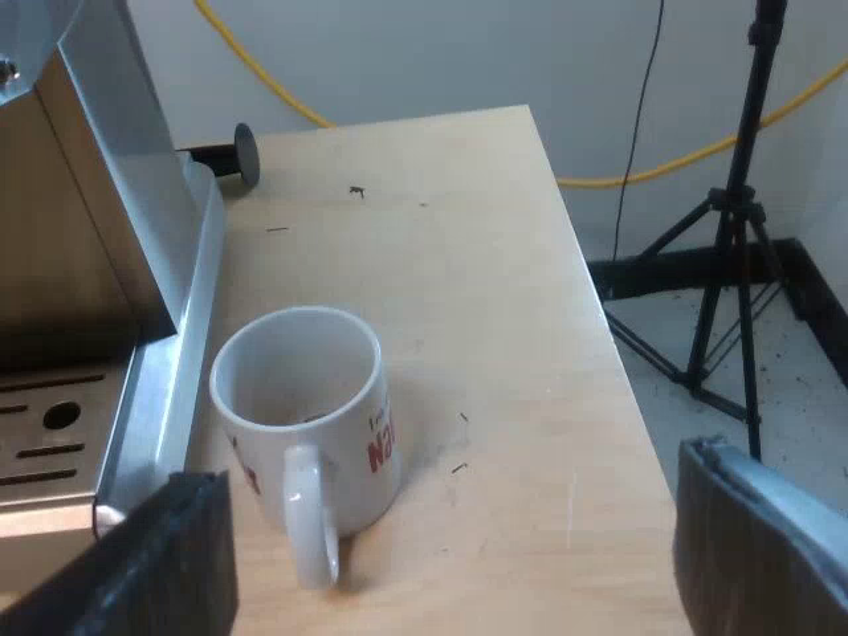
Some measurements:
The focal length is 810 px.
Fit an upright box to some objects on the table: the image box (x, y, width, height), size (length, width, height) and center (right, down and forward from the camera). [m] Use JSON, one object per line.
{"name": "white mug", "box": [209, 306, 192, 282], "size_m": [0.115, 0.080, 0.094], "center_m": [-0.048, 0.068, 0.406]}

